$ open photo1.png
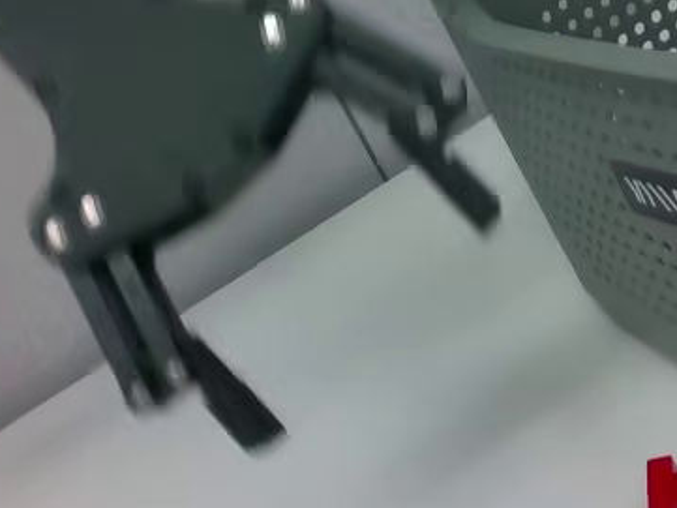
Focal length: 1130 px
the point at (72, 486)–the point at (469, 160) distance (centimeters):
31
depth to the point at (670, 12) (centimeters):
53
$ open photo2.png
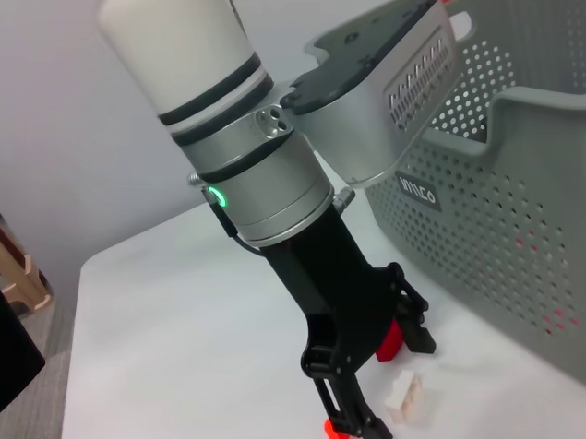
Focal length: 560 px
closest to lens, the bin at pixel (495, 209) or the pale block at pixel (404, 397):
bin
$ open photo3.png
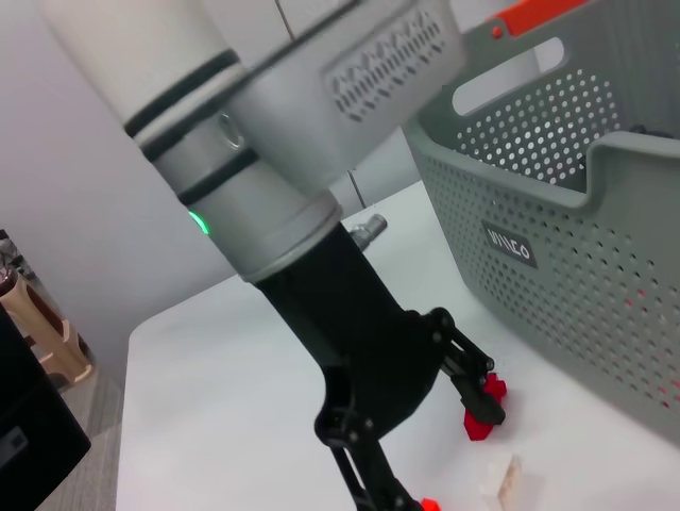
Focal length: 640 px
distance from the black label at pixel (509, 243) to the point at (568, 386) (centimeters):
11
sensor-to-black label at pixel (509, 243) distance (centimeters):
40
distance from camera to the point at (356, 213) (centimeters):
81
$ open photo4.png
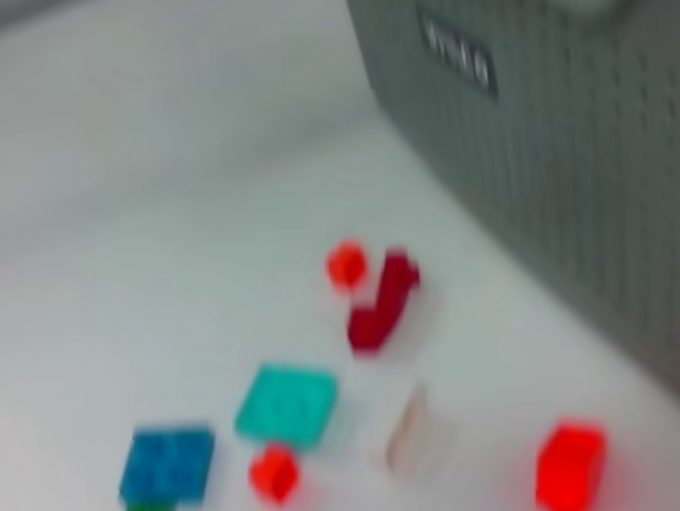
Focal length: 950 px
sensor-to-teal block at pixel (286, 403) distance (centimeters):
37
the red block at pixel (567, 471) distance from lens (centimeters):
31
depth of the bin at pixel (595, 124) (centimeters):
27
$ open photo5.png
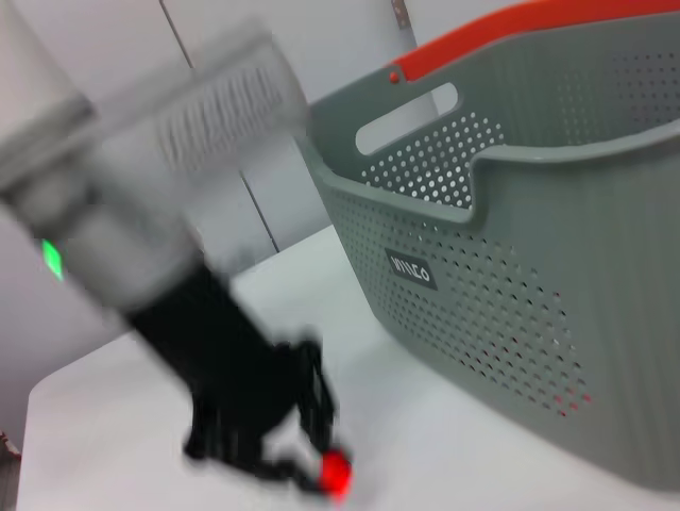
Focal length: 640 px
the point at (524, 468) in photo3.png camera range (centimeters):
38
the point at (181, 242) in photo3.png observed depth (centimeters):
81
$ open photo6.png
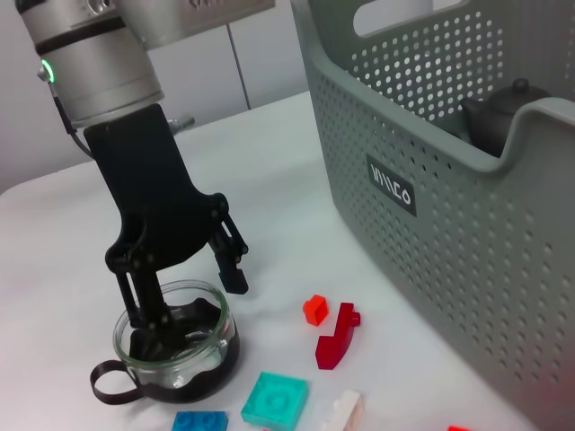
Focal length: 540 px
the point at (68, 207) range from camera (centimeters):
60
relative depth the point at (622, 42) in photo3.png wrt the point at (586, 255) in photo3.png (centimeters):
23
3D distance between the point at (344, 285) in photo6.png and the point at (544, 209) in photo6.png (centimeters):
22
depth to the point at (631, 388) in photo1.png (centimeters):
46
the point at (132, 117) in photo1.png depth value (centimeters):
31
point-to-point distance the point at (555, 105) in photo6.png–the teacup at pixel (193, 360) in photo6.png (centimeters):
25
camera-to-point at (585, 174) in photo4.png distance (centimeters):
29
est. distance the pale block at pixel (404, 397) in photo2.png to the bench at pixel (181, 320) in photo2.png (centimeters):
27
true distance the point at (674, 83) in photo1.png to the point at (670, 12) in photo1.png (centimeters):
26
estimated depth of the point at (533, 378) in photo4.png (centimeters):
36
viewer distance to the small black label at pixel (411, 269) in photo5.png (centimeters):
41
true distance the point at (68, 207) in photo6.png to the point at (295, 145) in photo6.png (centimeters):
26
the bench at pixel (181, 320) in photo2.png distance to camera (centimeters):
56
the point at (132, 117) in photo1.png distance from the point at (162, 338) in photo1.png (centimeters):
6
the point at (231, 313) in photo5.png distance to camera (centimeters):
33
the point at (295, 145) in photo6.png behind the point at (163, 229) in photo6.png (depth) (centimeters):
29
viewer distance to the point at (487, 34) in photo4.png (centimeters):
30
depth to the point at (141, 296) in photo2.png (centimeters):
63
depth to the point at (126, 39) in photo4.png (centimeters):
64
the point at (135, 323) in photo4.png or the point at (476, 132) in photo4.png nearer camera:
point at (476, 132) in photo4.png
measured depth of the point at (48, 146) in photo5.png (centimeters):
28
